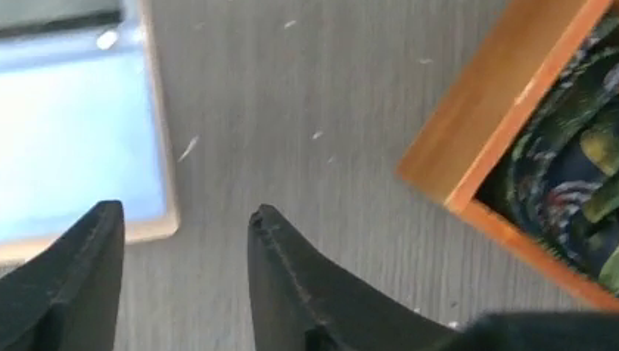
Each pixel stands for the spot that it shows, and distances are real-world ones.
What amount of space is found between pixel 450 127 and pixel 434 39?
0.038 m

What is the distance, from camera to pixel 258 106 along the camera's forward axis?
247 millimetres

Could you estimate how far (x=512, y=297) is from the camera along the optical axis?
0.294 meters

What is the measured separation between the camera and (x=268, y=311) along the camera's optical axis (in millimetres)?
115

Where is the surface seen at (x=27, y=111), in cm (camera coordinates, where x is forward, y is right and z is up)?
(21.4, -10.1, 2.3)

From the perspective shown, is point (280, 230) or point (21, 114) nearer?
point (280, 230)

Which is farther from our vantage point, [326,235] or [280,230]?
[326,235]

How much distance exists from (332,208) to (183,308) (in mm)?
73

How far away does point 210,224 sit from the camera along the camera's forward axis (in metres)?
0.253

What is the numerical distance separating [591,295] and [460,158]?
6.6 centimetres

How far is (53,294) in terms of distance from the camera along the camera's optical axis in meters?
0.086

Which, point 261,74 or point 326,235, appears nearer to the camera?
point 261,74

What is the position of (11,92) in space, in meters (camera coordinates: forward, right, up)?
(0.212, -0.106, 0.029)

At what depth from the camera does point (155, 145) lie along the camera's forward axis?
23.0cm

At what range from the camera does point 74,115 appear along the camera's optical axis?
8.55 inches

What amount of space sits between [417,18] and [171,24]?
3.76 inches

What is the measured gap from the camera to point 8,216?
220 millimetres

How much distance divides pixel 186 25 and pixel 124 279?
10.3cm

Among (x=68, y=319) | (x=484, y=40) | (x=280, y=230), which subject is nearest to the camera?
(x=68, y=319)

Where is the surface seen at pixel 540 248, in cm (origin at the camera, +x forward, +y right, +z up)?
(23.1, 7.5, -2.4)

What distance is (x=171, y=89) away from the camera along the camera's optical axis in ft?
0.778

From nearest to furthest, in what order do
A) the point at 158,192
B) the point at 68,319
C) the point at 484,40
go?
1. the point at 68,319
2. the point at 158,192
3. the point at 484,40

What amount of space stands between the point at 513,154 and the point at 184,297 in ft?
0.438
